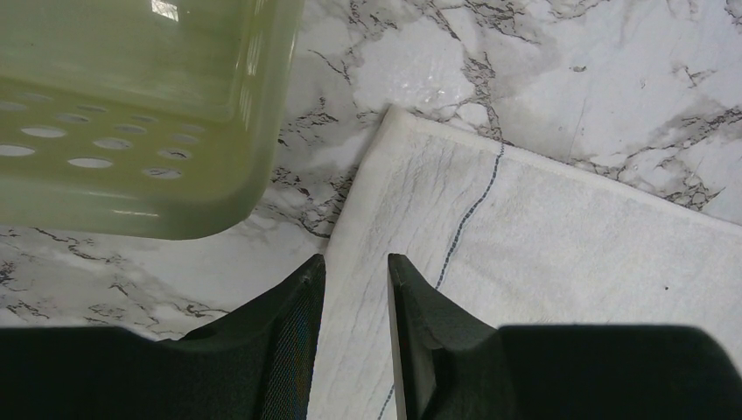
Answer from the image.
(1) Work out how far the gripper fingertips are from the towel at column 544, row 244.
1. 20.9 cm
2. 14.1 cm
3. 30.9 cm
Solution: 2
